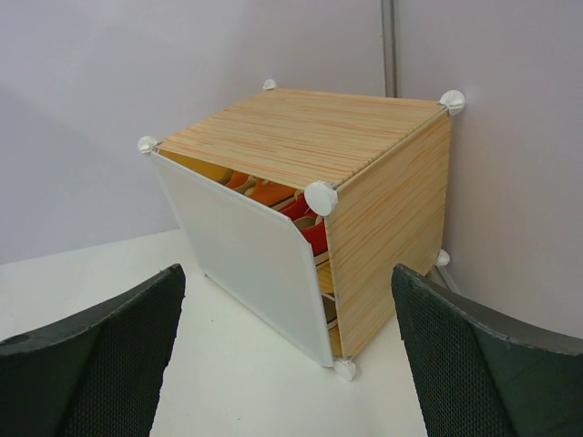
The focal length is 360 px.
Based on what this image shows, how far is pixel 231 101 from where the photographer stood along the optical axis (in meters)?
0.810

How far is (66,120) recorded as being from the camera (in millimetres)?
814

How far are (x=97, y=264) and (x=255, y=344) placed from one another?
544 mm

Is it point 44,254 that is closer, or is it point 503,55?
point 503,55

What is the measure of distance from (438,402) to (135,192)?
0.949 m

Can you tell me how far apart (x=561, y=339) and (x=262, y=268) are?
0.463 meters

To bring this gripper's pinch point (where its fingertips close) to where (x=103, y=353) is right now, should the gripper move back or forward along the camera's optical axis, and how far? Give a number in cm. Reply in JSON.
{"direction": "back", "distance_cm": 6.6}

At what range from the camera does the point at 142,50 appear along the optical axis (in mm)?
742

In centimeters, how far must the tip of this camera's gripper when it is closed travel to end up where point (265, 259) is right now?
35.0

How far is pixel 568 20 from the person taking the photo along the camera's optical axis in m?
0.320

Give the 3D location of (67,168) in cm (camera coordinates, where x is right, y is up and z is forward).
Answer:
(-55.4, 12.6, 88.1)

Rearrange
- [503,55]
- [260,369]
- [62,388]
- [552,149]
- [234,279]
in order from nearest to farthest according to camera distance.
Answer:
1. [62,388]
2. [552,149]
3. [503,55]
4. [260,369]
5. [234,279]

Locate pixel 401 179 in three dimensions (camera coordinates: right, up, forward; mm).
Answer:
(148, 53, 473)

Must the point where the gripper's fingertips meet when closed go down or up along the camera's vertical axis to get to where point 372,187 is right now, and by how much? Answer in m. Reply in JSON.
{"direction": "up", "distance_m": 0.059}

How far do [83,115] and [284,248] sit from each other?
66.0cm

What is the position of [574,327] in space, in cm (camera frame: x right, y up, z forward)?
(30.2, -11.5, 37.4)

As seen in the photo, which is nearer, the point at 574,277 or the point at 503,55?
the point at 574,277

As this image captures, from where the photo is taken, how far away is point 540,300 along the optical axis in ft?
1.393

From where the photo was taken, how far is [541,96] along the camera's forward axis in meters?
0.366

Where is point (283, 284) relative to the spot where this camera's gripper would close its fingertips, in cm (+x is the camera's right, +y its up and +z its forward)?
(-0.7, -7.0, 34.8)

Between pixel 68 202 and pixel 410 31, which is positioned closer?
pixel 410 31

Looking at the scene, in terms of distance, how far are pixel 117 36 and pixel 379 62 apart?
0.555 meters

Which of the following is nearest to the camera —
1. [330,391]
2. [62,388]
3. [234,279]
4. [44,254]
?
[62,388]

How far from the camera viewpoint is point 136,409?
10.1 centimetres

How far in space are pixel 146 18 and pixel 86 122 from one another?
0.279 m

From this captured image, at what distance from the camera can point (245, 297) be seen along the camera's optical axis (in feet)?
2.181

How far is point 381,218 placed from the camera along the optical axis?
0.466m
